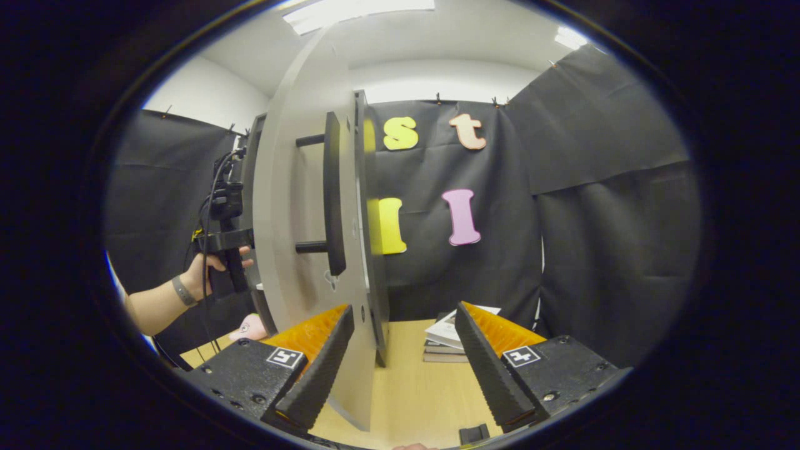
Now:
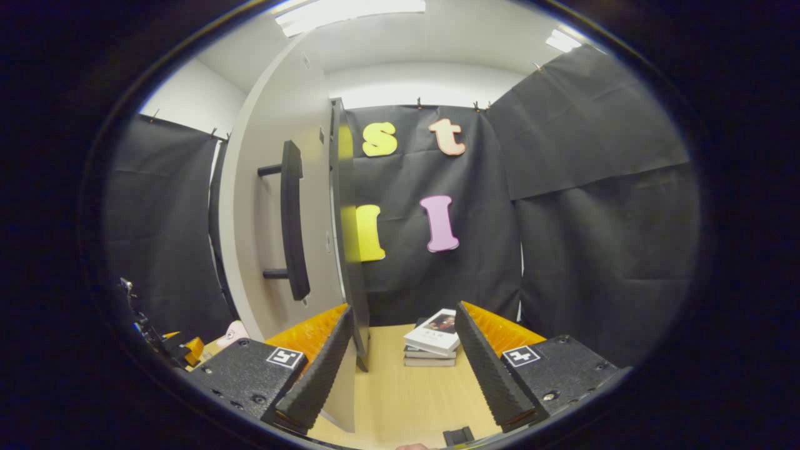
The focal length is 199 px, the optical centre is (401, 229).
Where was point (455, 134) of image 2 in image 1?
[475, 128]
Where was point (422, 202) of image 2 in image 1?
[444, 196]
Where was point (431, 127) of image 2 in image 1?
[451, 122]
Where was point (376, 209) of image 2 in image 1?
[398, 202]
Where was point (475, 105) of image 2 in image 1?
[493, 100]
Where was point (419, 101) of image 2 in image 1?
[438, 96]
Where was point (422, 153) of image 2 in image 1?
[443, 147]
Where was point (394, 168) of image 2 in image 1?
[415, 162]
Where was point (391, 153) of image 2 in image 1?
[412, 147]
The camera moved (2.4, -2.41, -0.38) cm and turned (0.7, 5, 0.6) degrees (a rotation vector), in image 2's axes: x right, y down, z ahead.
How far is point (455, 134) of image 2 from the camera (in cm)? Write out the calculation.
In image 1: (475, 128)
Lens distortion: too large to triangulate
Depth ≈ 99.6 cm
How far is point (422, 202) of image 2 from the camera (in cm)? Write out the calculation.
In image 1: (444, 196)
Lens distortion: small
Corrected for the turn = (444, 196) rotated by (-0.7, -5, -0.6) degrees = (426, 199)
Parallax in x = 426 - 422 = 4 px, too small to triangulate
Depth ≈ 97.9 cm
